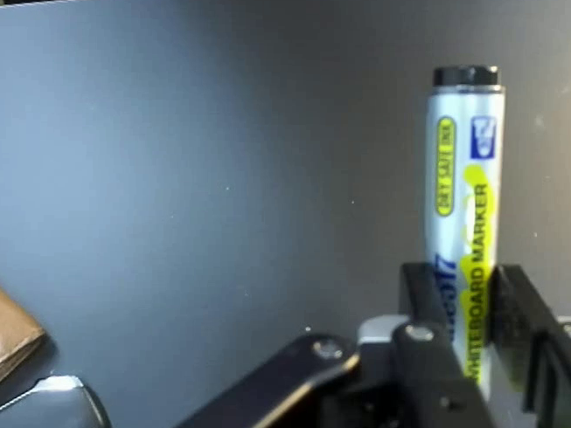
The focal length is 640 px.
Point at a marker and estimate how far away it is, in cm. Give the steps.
Location: (466, 99)
Edge pixels: (425, 227), (497, 231)
Size in pixels = √((497 - 425)² + (231 - 227)²) = 72 px
Physical size ≈ 1.8 cm
Depth = focal length · physical size / size in pixels = 640 · 1.8 / 72 = 16.0 cm
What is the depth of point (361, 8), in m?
0.40
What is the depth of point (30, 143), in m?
0.33
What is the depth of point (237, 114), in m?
0.36
